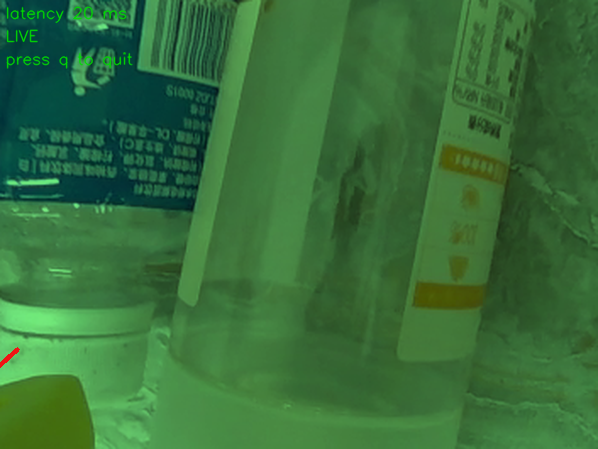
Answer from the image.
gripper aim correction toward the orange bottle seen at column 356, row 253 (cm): left by 0.6, up by 1.1
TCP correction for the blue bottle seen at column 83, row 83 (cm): left by 5.7, up by 3.2
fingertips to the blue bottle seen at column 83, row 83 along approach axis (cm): 4.5
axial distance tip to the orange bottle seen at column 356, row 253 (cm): 2.1
